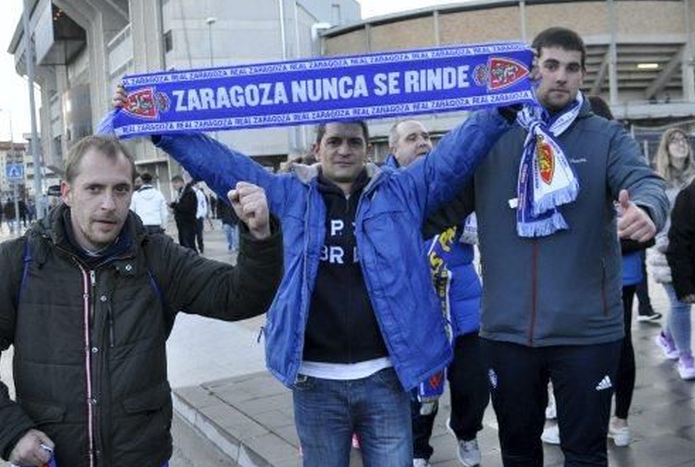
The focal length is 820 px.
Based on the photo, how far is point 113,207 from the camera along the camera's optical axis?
256 cm

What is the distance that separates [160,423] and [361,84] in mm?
1489

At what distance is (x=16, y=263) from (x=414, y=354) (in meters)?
1.37

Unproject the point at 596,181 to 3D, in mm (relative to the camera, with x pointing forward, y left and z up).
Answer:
(3182, -982, 204)

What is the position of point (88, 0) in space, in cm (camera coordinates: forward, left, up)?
(6604, 2039, 1839)

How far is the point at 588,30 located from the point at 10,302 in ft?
174

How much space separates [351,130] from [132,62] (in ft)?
184

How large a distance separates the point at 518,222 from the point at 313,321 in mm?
891

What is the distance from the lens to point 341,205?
124 inches

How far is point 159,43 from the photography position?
50.6 metres

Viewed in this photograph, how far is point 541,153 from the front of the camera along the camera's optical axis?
315 centimetres

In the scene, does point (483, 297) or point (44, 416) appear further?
point (483, 297)

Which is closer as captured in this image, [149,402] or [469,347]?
[149,402]

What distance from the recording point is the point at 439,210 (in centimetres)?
343

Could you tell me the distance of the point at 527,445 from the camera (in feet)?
11.2

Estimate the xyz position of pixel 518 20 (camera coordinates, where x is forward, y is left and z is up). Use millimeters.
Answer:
(50312, -10633, 13219)

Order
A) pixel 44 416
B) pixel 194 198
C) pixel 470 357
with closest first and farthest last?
pixel 44 416 < pixel 470 357 < pixel 194 198

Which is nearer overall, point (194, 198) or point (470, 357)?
point (470, 357)

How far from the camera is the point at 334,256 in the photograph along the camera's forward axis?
3083 millimetres

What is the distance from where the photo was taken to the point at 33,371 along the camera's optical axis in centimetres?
254

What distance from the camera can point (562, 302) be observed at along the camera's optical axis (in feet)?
10.3

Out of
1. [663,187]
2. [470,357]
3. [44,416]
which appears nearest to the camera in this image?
[44,416]

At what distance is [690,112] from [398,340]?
55.8 metres
